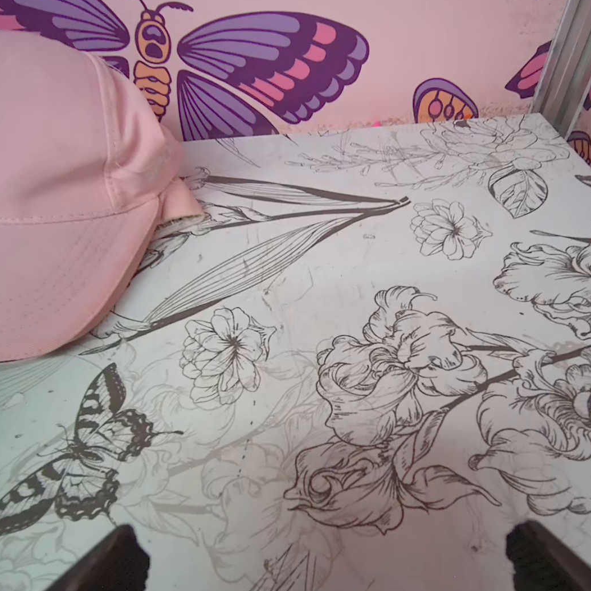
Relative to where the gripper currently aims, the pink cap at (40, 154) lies 160 mm to the left and 73 mm up.
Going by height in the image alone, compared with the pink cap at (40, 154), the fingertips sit lower.
